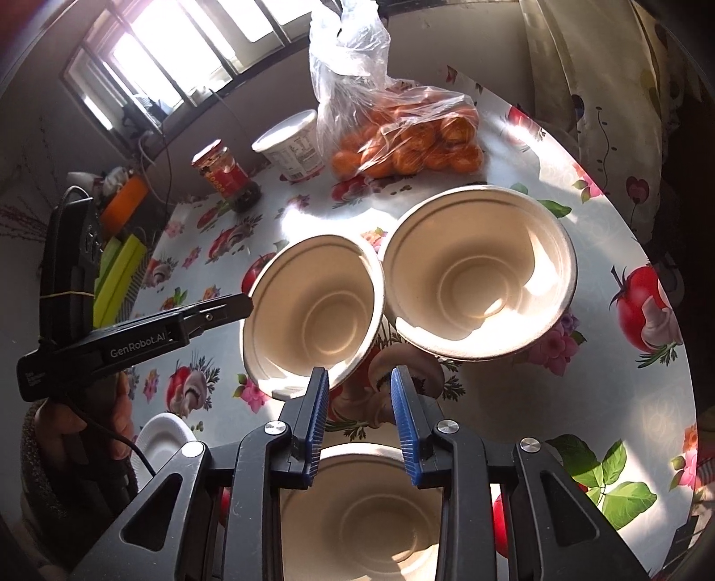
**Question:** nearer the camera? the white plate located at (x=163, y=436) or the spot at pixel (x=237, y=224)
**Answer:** The closer one is the white plate located at (x=163, y=436).

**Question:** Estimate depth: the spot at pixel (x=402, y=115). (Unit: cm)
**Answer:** The camera is 26.9 cm from the spot at pixel (x=402, y=115).

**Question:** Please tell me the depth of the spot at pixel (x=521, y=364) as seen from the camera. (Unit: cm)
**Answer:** 15.8 cm, roughly.

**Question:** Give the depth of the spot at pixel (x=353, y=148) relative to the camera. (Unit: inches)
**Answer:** The depth is 12.5 in.

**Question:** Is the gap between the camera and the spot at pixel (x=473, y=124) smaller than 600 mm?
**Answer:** yes

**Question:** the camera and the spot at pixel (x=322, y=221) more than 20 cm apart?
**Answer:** yes

